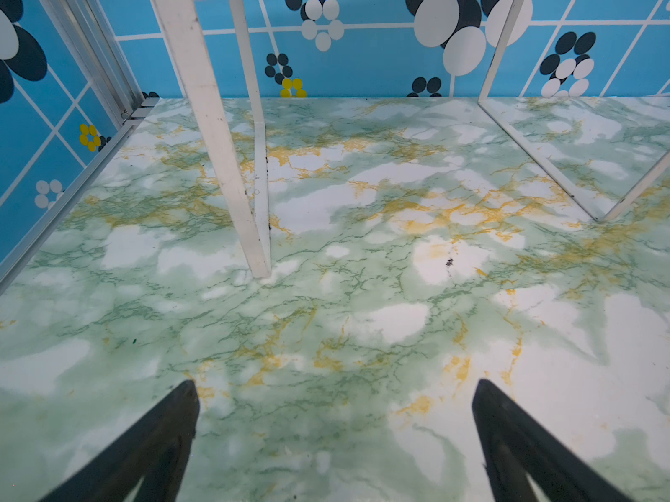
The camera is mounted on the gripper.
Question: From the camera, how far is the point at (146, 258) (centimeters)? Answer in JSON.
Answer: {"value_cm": 21.6}

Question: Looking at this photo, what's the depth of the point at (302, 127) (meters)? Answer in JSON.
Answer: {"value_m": 0.325}

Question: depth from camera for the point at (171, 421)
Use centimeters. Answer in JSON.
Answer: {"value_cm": 8.0}

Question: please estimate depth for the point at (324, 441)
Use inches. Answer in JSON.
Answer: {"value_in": 5.9}

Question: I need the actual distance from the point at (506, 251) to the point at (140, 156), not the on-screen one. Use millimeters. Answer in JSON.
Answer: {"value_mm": 360}

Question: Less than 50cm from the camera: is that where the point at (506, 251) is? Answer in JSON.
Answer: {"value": true}

